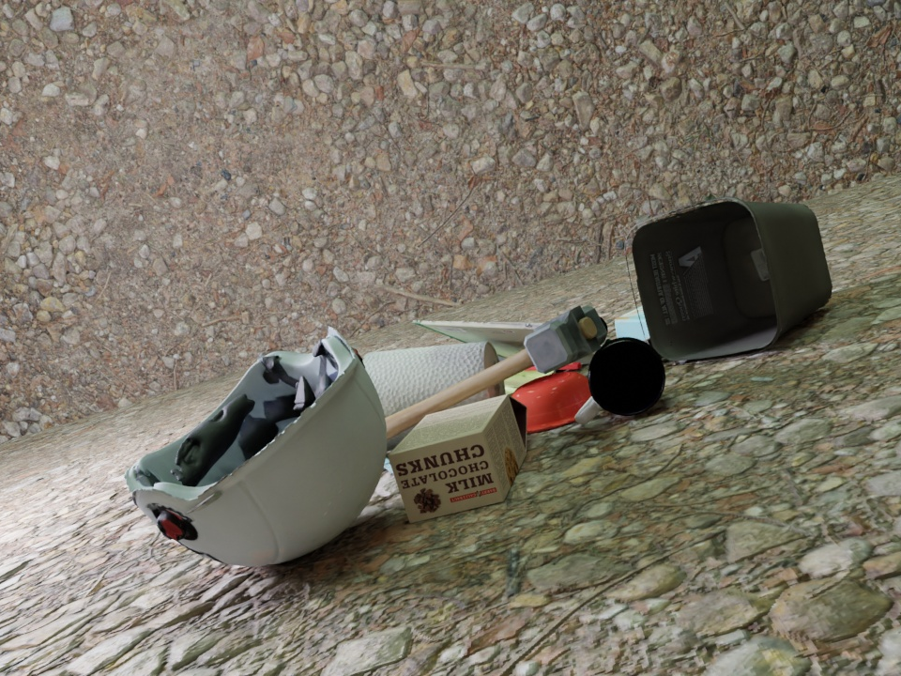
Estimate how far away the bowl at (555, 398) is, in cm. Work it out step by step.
Edges: (516, 400), (584, 374)
True size: about 9.0 cm
Apparent size = sqrt((584 - 516)^2 + (400 - 374)^2) = 73 px
Focal length: about 860 px
Distance from the camera = focal length * true size / apparent size = 860 * 9.0 / 73 = 106.0 cm
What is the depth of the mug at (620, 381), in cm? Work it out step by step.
Edges: (587, 381), (665, 381)
True size: about 8.8 cm
Apparent size = 665 - 587 = 78 px
Distance from the camera = focal length * true size / apparent size = 860 * 8.8 / 78 = 97.0 cm
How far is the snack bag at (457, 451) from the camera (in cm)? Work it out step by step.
Edges: (393, 476), (525, 441)
True size: about 14.2 cm
Apparent size = sqrt((525 - 393)^2 + (476 - 441)^2) = 137 px
Distance from the camera = focal length * true size / apparent size = 860 * 14.2 / 137 = 89.1 cm
